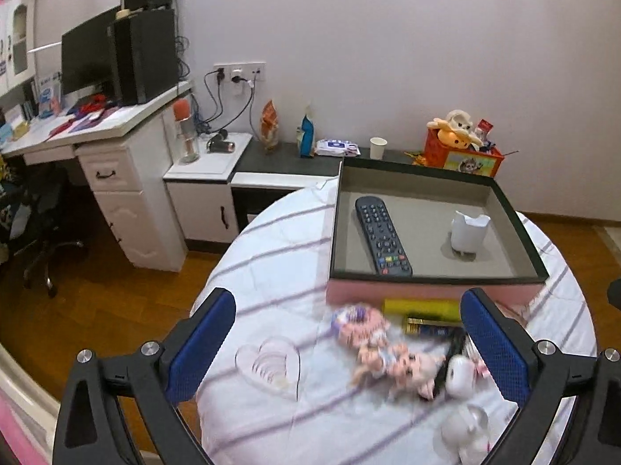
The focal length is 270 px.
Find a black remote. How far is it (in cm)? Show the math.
Pixel: (382, 240)
Endpoints: (367, 242), (396, 232)
Apparent size = √((396 − 367)² + (242 − 232)²) = 31 px
Physical size ≈ 4.3 cm
Distance from the camera = focal length × physical size ÷ apparent size = 270 × 4.3 ÷ 31 = 37.5 cm
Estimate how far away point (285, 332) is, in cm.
26.0
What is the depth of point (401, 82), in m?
1.11
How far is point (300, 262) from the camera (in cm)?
33.7
